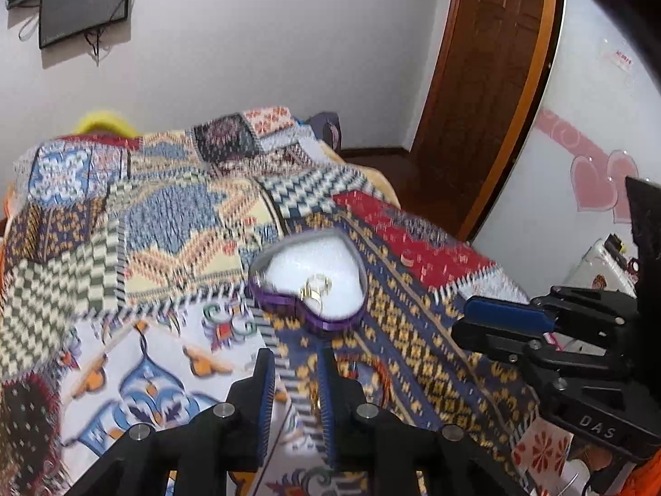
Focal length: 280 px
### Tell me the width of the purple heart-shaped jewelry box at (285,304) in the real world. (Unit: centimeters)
approximately 9.5 cm

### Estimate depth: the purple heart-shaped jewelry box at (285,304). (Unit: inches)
approximately 8.7 in

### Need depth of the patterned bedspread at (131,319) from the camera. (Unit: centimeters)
approximately 20.6 cm

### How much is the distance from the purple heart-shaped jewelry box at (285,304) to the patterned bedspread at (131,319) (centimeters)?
approximately 13.3 cm

